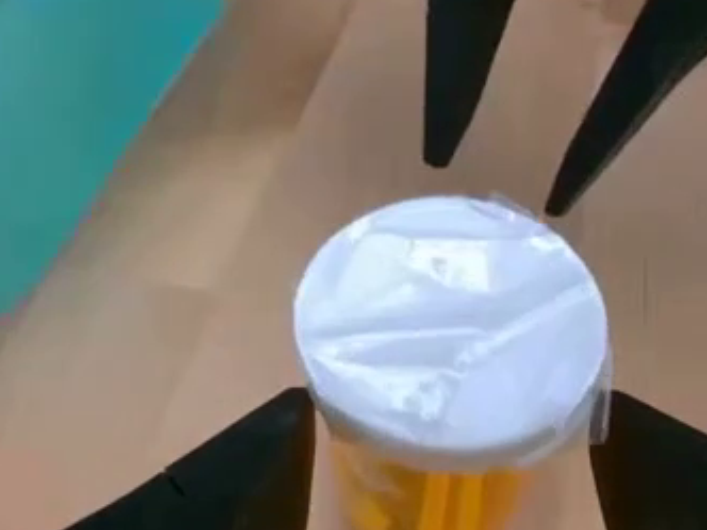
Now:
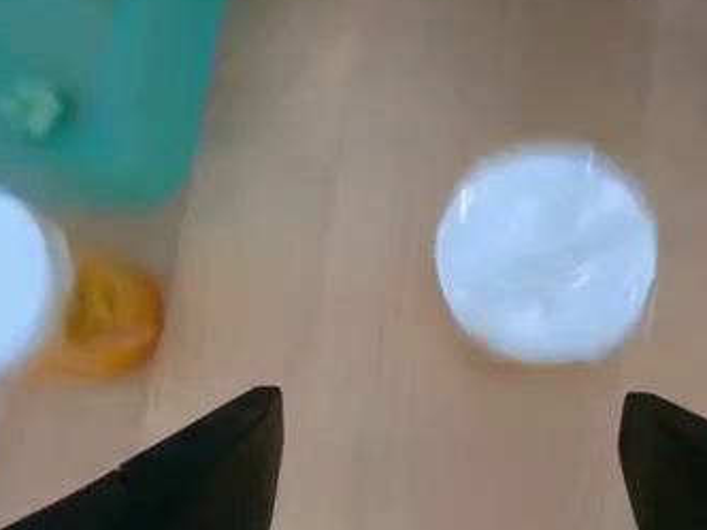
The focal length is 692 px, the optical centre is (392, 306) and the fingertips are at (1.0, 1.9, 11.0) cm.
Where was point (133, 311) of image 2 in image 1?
out of view
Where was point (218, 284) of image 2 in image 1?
[21, 423]
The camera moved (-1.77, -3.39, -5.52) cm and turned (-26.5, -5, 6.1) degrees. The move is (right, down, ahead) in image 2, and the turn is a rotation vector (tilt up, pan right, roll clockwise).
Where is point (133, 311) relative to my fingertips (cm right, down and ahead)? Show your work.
In image 1: out of view, so can't triangulate
Depth by eye ~ 20.3 cm
Right of the camera = (x - centre x) * depth / focal length = (133 - 392) * 20.3 / 692 = -7.6 cm
Down from the camera = (y - centre y) * depth / focal length = (311 - 306) * 20.3 / 692 = 0.1 cm
From the fingertips = (right, down, depth) - fingertips = (-7.6, 0.1, 20.3) - (1.0, 1.9, 11.0) = (-8.6, -1.8, 9.3) cm
Between the fingers? no
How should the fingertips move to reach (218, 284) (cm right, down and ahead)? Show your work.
In image 1: (21, 423)
Lens distortion: small
Corrected for the turn = (21, 423) rotated by (26.5, 5, -6.1) degrees = (87, 134)
Shift in y = 134 - 284 = -150 px
Pixels from centre = 134 - 306 = -172 px
Depth = (focal length * move down - pixels from centre * move ahead) / shift = (692 * (-3.39) - (-172) * (-5.52)) / (-150) = (-2345.88 - 949.44) / (-150) = -3295.32 / (-150) = 22.0 cm
Right of the camera = (x - centre x) * depth / focal length = (218 - 392) * 22.0 / 692 = -5.5 cm
Down from the camera = (y - centre y) * depth / focal length = (284 - 306) * 22.0 / 692 = -0.7 cm
From the fingertips = (right, down, depth) - fingertips = (-5.5, -0.7, 22.0) - (1.0, 1.9, 11.0) = (-6.5, -2.6, 11.0) cm
Between the fingers? no
